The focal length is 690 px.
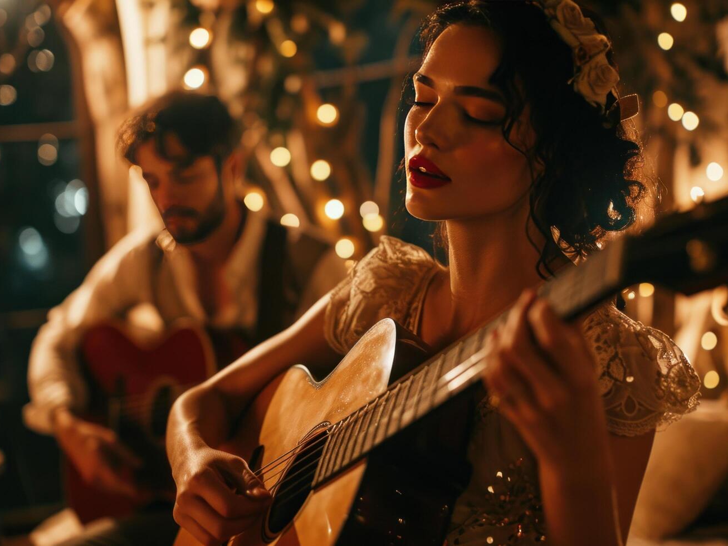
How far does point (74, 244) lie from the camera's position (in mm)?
3522

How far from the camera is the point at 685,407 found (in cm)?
88

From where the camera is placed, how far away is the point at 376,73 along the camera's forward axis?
11.5 ft

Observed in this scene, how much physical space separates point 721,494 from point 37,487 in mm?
3074

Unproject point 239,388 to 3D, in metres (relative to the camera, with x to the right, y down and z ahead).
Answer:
(-0.22, 0.20, 1.21)

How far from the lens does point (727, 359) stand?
83.2 inches

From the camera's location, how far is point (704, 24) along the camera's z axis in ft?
7.55

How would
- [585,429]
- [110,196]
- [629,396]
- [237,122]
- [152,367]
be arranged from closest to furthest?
[585,429] → [629,396] → [152,367] → [237,122] → [110,196]

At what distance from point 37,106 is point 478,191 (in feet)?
10.6

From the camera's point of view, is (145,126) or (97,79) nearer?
(145,126)

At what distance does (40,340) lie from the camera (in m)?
2.30

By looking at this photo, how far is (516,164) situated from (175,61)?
86.7 inches

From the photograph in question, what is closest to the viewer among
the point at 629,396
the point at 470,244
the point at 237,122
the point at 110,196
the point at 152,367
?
the point at 629,396

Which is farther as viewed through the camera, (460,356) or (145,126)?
(145,126)

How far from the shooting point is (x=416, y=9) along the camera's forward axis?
8.23ft

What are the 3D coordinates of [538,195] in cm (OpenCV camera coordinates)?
(24, -11, 96)

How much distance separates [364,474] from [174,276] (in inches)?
60.4

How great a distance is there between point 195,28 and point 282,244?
1147 mm

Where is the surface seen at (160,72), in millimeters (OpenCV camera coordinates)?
(-838, -826, 2848)

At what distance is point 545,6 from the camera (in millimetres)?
917

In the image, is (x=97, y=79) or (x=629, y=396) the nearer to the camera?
(x=629, y=396)

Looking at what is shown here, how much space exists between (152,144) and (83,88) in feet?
8.51

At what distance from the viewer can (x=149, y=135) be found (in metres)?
1.05
